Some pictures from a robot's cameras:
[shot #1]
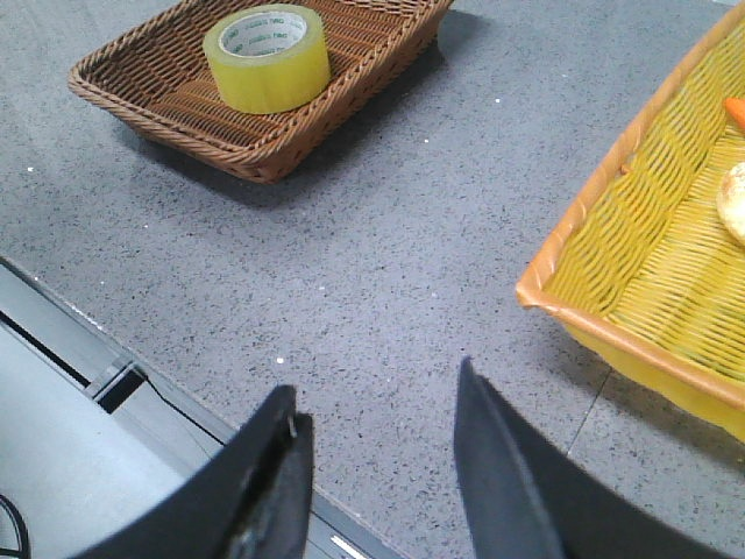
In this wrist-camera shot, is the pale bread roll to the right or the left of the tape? Right.
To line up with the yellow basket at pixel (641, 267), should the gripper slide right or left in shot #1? Right.
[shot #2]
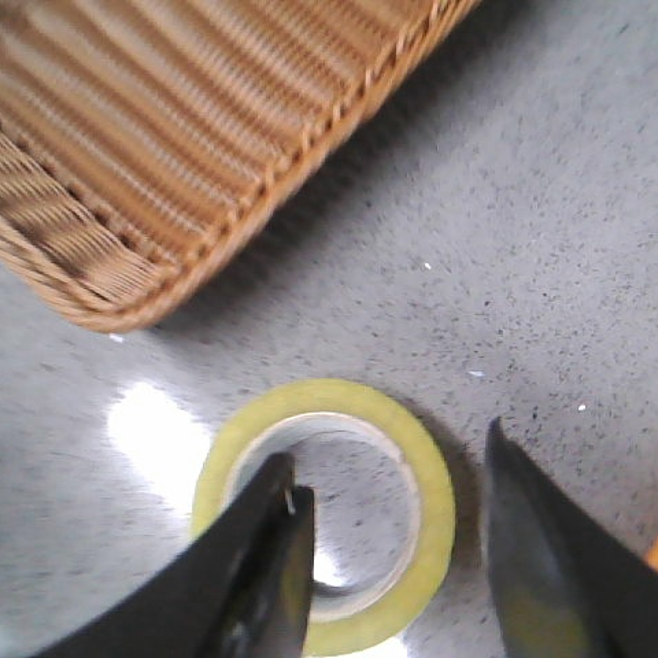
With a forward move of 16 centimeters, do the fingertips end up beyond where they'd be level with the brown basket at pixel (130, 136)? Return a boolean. False
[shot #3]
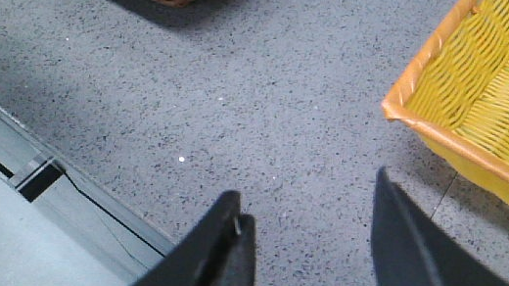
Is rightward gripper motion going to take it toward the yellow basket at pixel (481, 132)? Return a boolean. True
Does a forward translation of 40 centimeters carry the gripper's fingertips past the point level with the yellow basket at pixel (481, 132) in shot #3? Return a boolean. True
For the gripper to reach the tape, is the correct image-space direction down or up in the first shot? Up.
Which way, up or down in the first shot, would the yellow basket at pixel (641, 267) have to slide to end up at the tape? Up.
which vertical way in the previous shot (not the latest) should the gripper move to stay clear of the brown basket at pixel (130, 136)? Down.
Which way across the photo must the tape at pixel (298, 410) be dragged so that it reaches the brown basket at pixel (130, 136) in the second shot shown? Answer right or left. Left.
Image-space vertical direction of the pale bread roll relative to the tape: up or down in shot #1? Down.
